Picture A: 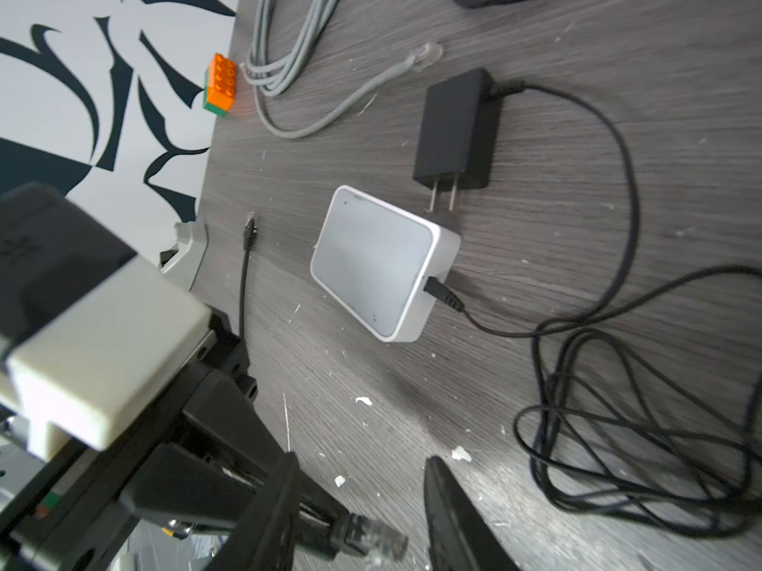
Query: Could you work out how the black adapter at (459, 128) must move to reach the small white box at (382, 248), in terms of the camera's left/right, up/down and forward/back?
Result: Left by 36 millimetres, down by 53 millimetres, forward by 34 millimetres.
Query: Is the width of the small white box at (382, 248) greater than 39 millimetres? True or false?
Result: True.
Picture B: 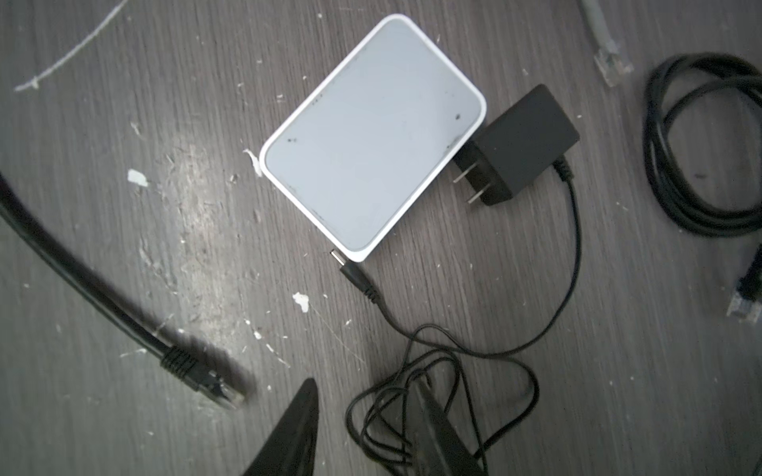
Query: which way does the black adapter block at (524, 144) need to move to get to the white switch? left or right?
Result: Left.
